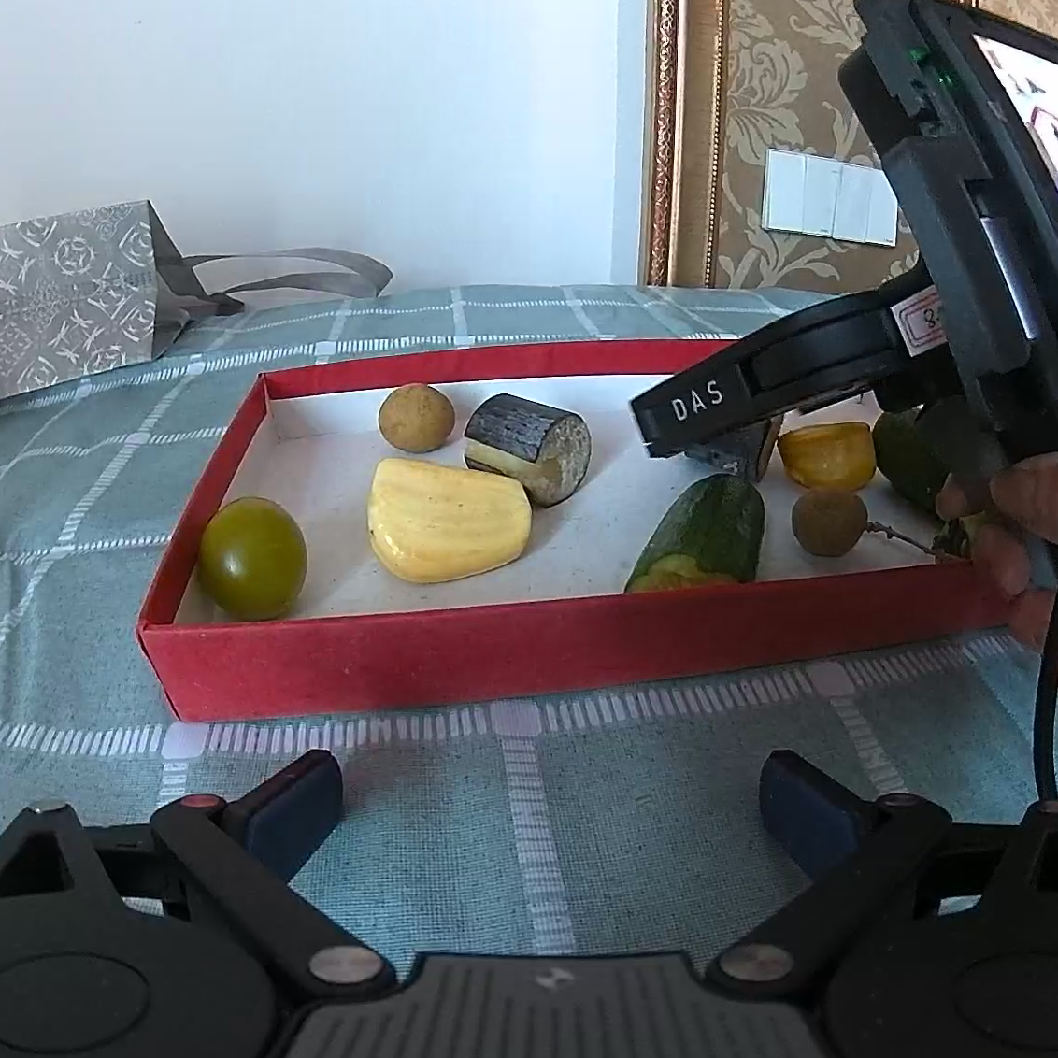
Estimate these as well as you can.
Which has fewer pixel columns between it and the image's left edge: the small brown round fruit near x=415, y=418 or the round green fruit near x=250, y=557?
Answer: the round green fruit
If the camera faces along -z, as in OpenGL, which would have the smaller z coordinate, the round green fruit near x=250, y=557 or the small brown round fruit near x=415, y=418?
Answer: the small brown round fruit
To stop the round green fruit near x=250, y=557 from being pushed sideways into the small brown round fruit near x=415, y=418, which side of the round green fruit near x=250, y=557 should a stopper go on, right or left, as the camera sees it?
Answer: right
